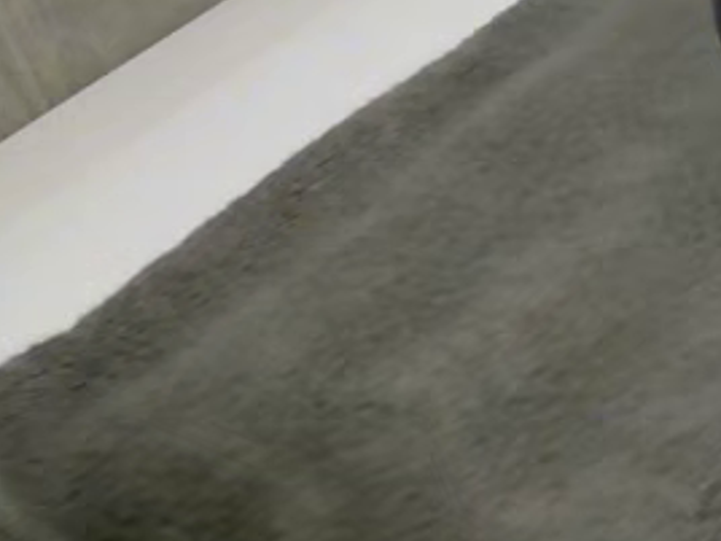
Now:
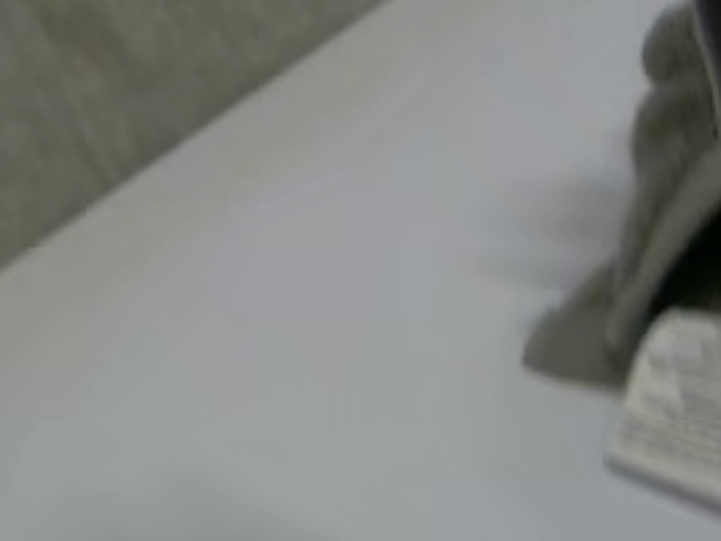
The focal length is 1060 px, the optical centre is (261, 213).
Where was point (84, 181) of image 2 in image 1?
[10, 105]
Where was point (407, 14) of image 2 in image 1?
out of view
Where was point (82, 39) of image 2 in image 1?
out of view
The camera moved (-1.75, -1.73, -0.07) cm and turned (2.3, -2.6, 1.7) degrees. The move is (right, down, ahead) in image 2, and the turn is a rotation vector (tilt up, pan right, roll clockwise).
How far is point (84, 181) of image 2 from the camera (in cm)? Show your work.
Match in image 1: (10, 105)
Lens distortion: small
Without the rotation = (10, 105) rotated by (-2.3, 2.6, -1.7) degrees = (59, 155)
Shift in y = 155 − 181 = -26 px
Pixels from centre = 155 − 213 = -58 px
Depth = (focal length × move down − pixels from centre × move ahead) ÷ shift = (1060 × (-1.73) − (-58) × (-0.07)) ÷ (-26) = (-1833.8 − 4.06) ÷ (-26) = -1837.86 ÷ (-26) = 70.7 cm
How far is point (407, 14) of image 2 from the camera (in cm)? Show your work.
Match in image 1: out of view, so can't triangulate
Depth by eye ≈ 73.6 cm
